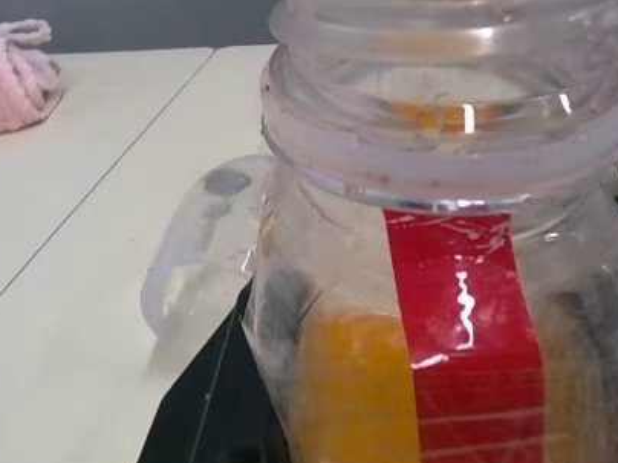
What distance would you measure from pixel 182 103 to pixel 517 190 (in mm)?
467

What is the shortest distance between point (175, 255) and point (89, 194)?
0.591 ft

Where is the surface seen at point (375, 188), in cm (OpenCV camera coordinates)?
(0.7, -0.4, 6.0)

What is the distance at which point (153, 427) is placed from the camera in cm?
6.5

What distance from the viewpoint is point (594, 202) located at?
0.207ft

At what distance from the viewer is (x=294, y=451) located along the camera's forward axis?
0.213 feet

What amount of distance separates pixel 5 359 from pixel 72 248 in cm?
8.1

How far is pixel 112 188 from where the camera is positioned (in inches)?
15.54

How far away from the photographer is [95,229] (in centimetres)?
35.7

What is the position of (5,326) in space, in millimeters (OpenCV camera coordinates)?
(-142, 45, 297)

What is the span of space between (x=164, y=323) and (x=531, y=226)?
0.654ft

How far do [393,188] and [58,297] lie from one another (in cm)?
28.3

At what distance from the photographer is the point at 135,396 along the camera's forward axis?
0.250m

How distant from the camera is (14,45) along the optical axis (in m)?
0.484

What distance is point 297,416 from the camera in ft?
0.207

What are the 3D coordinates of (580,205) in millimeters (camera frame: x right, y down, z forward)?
(29, -3, 62)

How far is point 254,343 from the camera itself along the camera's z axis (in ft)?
0.229

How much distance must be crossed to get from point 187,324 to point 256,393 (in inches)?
7.84
